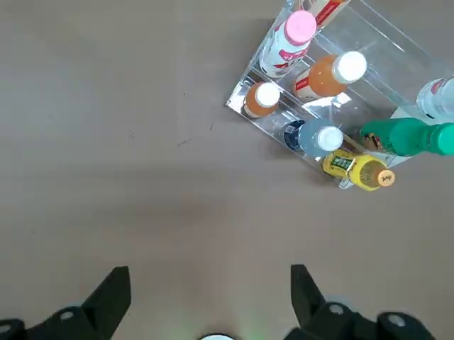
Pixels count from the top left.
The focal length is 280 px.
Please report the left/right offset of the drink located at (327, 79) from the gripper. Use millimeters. 150 mm right.
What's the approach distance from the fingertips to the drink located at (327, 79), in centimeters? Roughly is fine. 26 cm.
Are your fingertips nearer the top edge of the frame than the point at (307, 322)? Yes.
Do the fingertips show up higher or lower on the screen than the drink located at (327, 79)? Lower.
